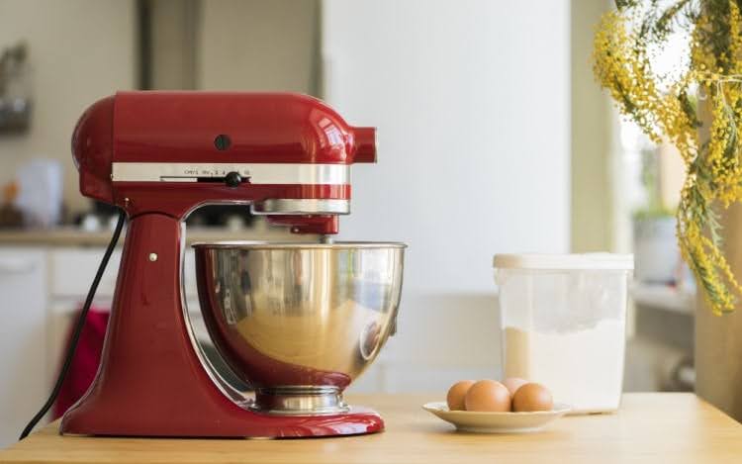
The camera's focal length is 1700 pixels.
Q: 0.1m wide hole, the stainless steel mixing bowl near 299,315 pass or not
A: no
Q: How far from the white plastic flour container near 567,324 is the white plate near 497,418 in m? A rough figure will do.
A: That's roughly 0.2m.
